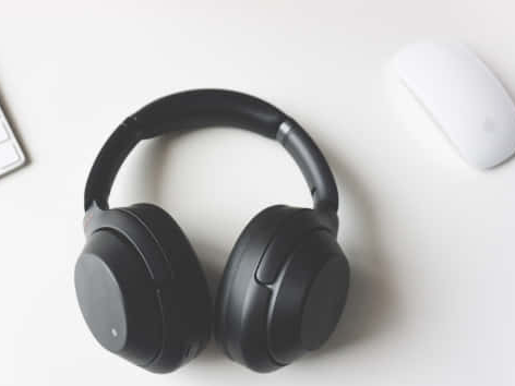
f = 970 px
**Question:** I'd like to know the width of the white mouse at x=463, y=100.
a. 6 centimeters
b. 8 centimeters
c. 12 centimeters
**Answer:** a. 6 centimeters

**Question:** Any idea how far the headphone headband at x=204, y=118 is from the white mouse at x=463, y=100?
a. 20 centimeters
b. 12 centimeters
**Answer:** a. 20 centimeters

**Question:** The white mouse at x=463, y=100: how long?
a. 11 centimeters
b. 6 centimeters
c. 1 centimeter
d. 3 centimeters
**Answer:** a. 11 centimeters

